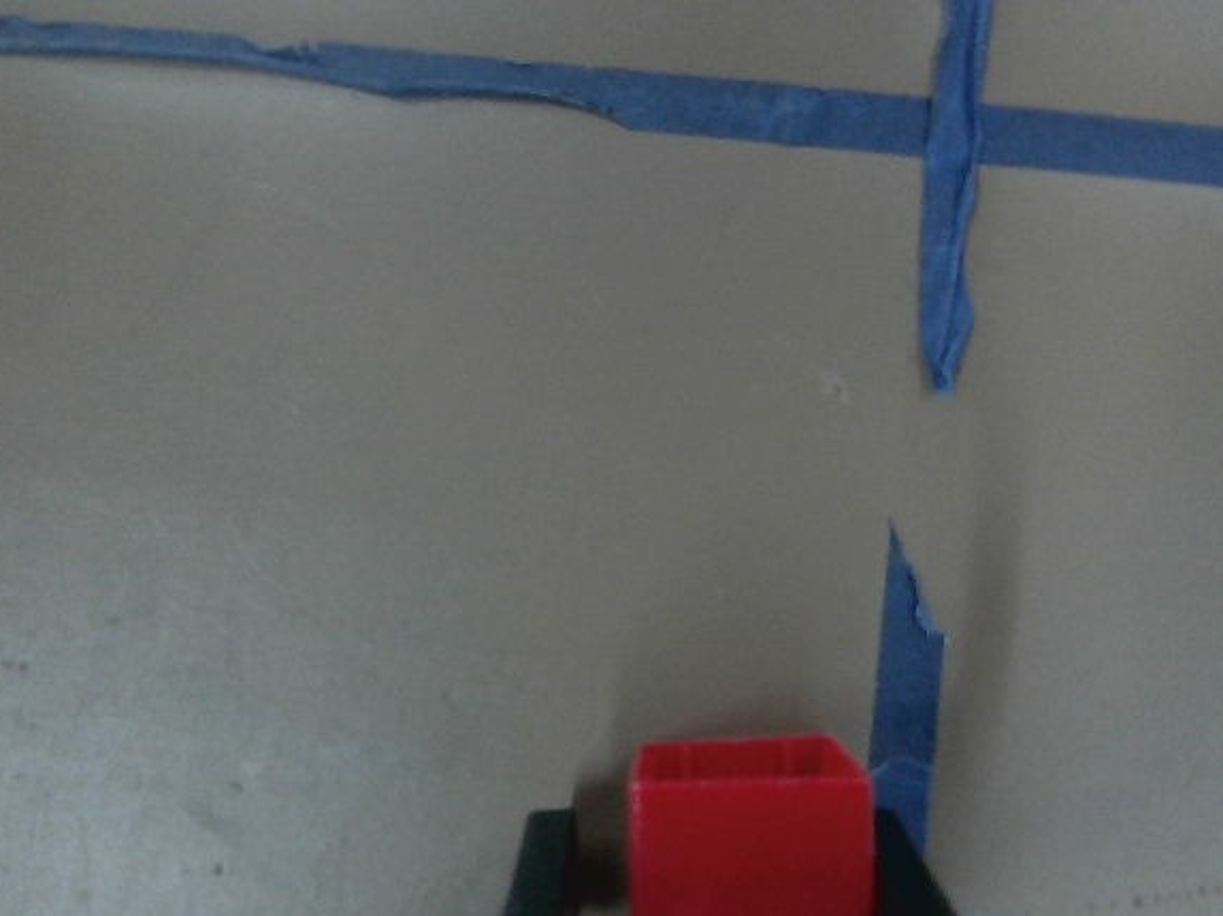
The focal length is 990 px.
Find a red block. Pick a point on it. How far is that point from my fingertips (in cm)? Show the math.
Where the fingertips would meet: at (710, 868), depth ≈ 16.0 cm
Red block: at (748, 831), depth ≈ 12.9 cm
Forward = object depth - fingertip depth = 12.9 - 16.0 = -3.1 cm
Right of the fingertips ≈ 0.3 cm
Down from the fingertips ≈ -1.6 cm
Total distance = √(forward² + right² + down²) = √((-3.1)² + 0.3² + (-1.6)²) = 3.5 cm
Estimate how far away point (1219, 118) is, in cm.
16.0
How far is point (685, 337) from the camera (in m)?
0.16
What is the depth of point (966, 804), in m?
0.16
